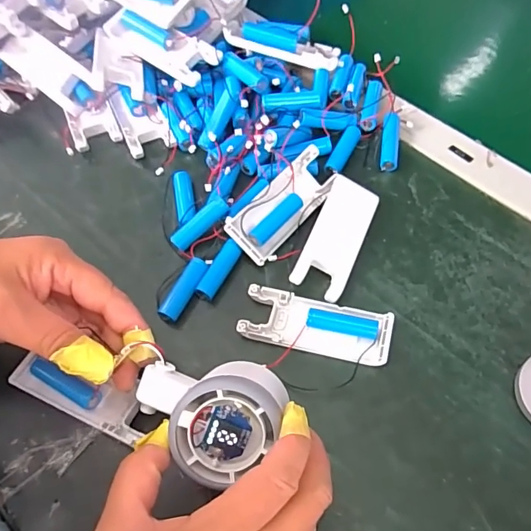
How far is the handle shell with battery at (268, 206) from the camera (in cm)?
35.8
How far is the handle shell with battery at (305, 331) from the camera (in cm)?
32.2
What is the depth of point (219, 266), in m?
0.335
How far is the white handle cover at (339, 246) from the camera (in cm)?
35.0
